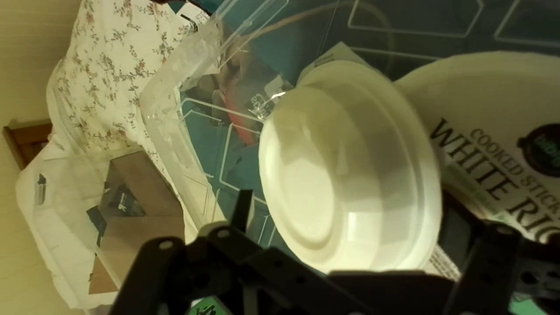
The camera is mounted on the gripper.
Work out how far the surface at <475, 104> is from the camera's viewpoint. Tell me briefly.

About 0.138 metres from the camera.

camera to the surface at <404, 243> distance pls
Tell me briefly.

0.145 metres.

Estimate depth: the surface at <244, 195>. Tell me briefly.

Estimated at 0.148 metres.

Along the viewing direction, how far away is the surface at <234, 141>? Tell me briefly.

0.315 metres or so.

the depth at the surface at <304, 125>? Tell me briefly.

The camera is 0.156 metres from the surface at <304, 125>.

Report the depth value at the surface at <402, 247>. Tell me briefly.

It's roughly 0.146 metres from the lens.

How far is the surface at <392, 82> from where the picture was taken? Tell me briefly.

Estimated at 0.151 metres.

